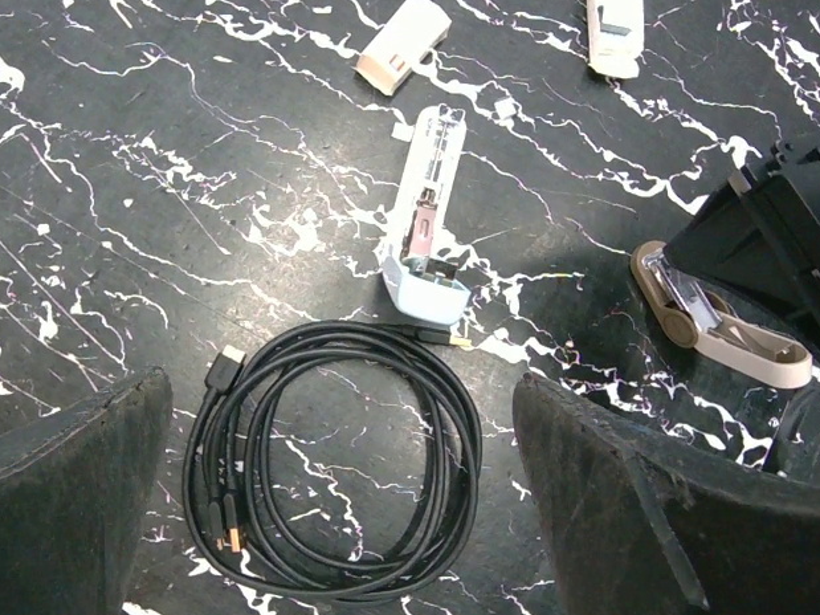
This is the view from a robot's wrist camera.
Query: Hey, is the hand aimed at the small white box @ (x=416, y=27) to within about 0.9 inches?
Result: Nope
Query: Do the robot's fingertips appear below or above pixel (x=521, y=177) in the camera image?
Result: Below
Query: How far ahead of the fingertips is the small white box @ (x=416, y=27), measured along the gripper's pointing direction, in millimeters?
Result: 260 millimeters
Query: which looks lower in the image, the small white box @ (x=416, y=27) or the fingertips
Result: The fingertips
